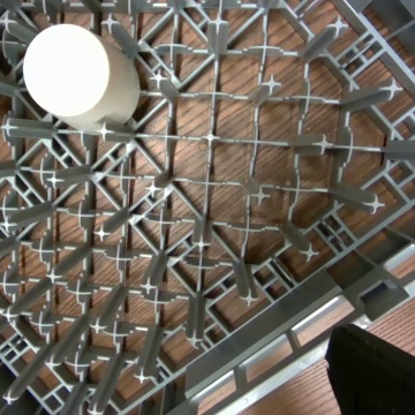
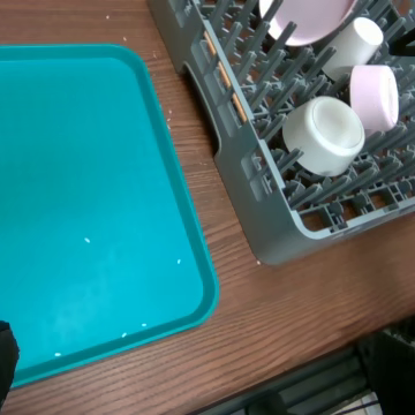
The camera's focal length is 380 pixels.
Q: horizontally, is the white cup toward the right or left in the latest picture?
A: Right.
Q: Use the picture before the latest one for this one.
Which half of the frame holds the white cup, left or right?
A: Left.
